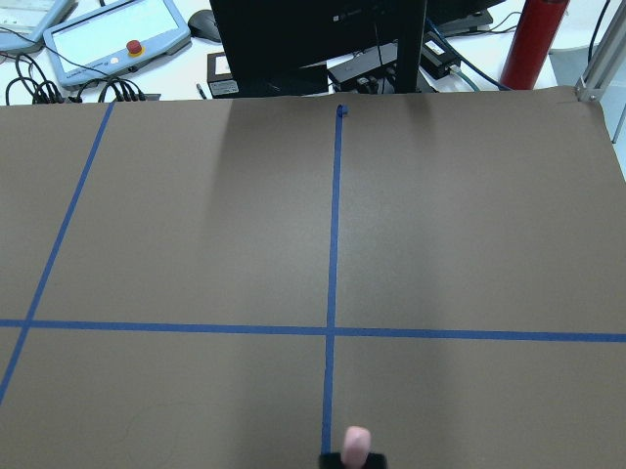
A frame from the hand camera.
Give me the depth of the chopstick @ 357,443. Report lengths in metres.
0.243 metres
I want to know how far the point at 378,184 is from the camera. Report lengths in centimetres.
65.2 centimetres
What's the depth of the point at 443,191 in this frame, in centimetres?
63.5 centimetres
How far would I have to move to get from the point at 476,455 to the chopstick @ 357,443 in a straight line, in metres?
0.297 metres
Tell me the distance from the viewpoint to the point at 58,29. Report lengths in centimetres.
102.7 centimetres
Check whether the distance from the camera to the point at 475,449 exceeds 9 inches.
Yes
